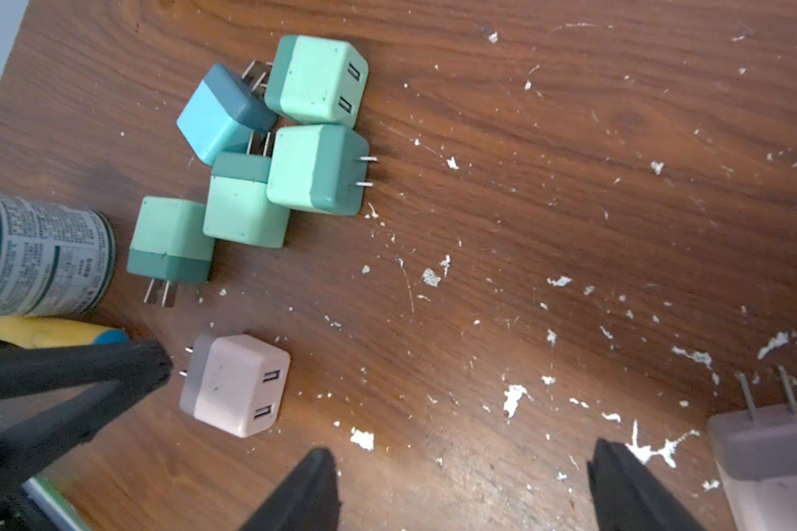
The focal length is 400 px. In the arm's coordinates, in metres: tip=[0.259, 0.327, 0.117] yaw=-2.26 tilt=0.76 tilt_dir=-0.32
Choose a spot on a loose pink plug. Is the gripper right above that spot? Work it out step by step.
Loose pink plug: at (234, 394)
Going straight down, the gripper lands at: (523, 411)
Error right in the picture ≈ -0.151 m
Error up in the picture ≈ 0.004 m
Picture right, in the arm's axes = (cos(yaw), sin(yaw)) = (cos(-2.26), sin(-2.26)) = (-0.636, -0.772)
Picture up, in the arm's axes = (-sin(yaw), cos(yaw)) = (0.772, -0.636)
Move = error right * picture right + error up * picture up = -0.151 * (-0.636, -0.772) + 0.004 * (0.772, -0.636) = (0.099, 0.114) m
Goal = tip + move = (0.259, 0.327) + (0.099, 0.114) = (0.358, 0.441) m
Distance to move = sqrt(0.099^2 + 0.114^2) = 0.151 m
Lined up (within 0.02 m)? 0.151 >= 0.02, so no
